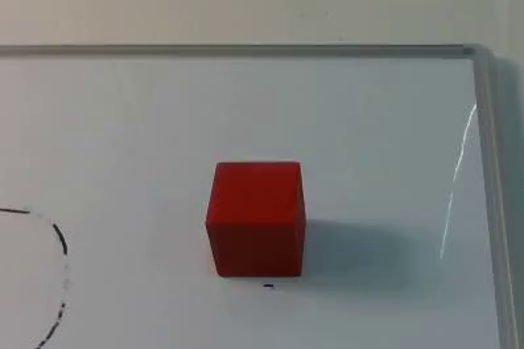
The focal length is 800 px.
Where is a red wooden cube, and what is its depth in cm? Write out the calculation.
Pixel: (256, 220)
Opposite edges: (255, 161), (255, 276)
Apparent size = 276 − 161 = 115 px
True size ≈ 6.7 cm
Distance = focal length × true size ÷ apparent size = 800 × 6.7 ÷ 115 = 46.6 cm
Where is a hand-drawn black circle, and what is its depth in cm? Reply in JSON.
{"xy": [49, 279], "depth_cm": 48.0}
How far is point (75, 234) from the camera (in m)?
0.50
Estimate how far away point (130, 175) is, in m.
0.54
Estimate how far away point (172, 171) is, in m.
0.54
